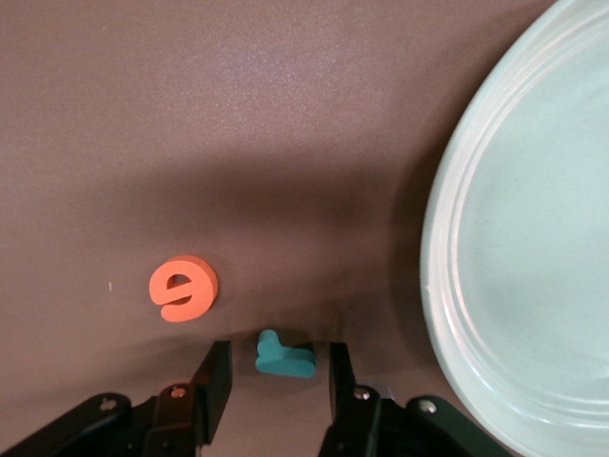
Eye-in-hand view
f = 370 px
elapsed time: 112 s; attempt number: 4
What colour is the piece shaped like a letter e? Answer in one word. Orange
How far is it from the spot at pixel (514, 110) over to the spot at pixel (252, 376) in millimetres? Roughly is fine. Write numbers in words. one hundred fifty millimetres
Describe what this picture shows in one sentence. A robot gripper is over a brownish surface with two small colourful pieces and a large, round, pale dish or lid on it.
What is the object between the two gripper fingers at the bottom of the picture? It is a small teal piece with a flat bottom and a rounded bump on one side.
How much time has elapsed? The elapsed time is 112 s.
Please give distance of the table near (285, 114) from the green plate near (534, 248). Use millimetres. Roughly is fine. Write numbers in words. one hundred thirteen millimetres
